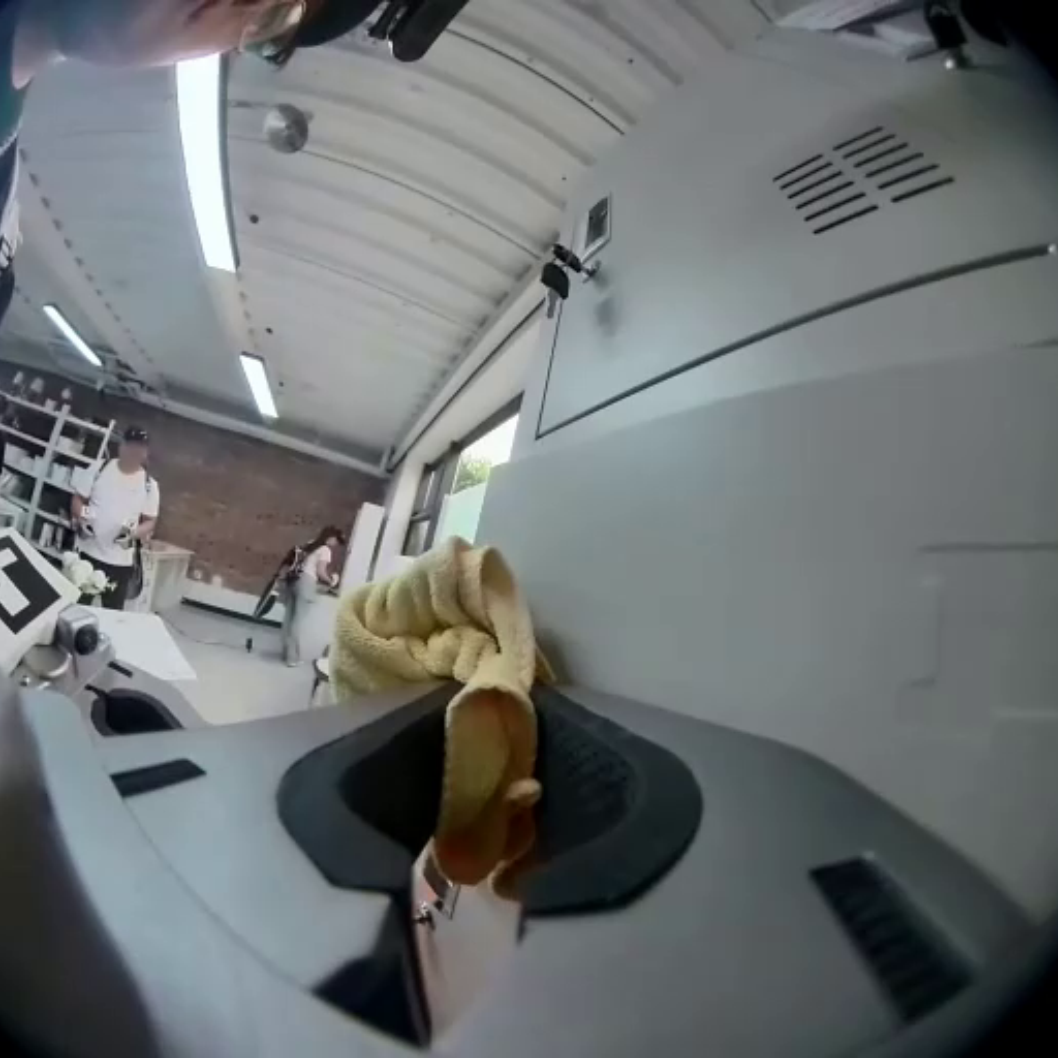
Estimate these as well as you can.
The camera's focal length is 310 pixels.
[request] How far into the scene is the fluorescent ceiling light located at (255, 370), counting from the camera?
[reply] Approximately 2112 mm.
